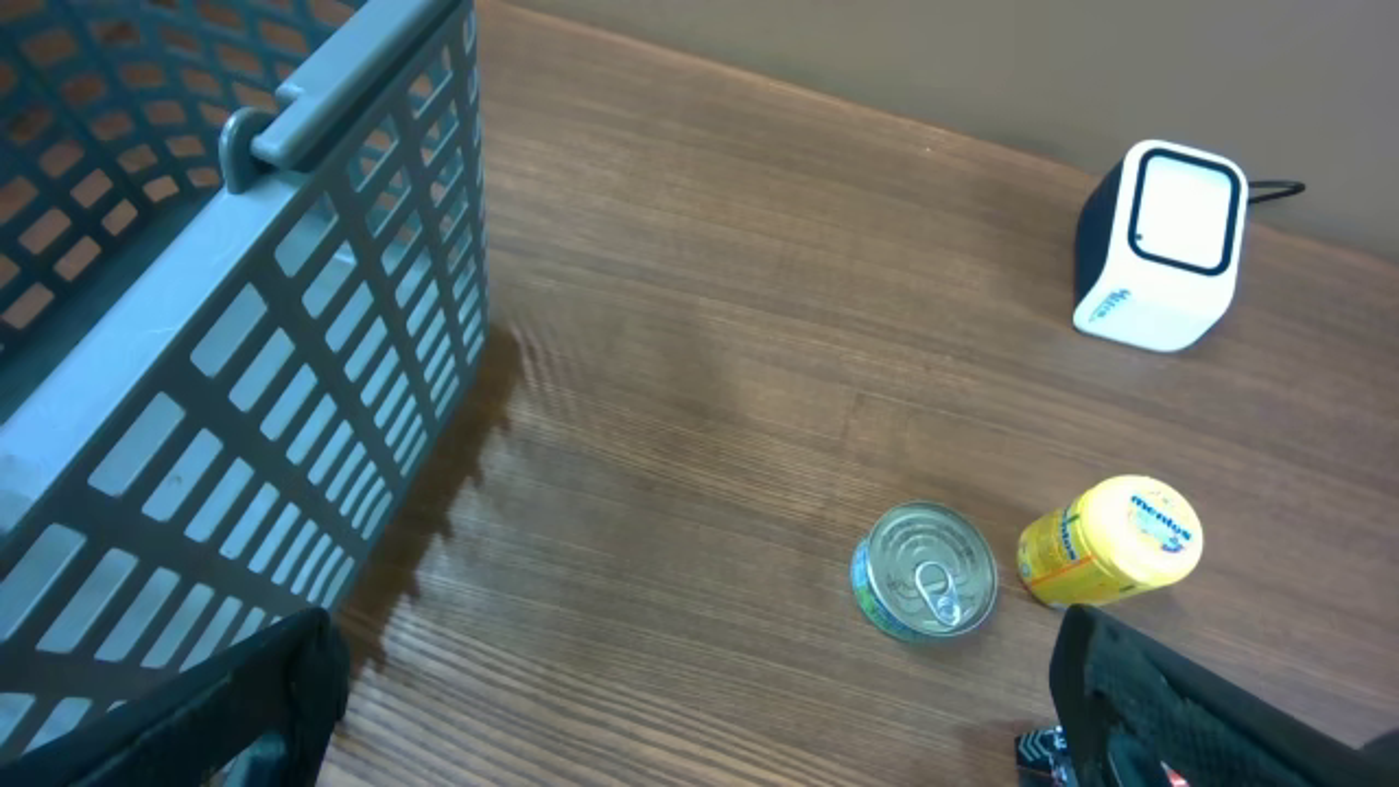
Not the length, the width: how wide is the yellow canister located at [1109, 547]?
approx. 5.7 centimetres

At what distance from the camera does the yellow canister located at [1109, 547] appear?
approx. 35.2 centimetres

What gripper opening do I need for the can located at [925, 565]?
approx. 7.3 centimetres

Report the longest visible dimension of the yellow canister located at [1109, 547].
approx. 9.7 centimetres

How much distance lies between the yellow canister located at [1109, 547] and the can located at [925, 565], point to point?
approx. 9.1 centimetres

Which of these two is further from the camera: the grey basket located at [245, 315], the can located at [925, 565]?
the can

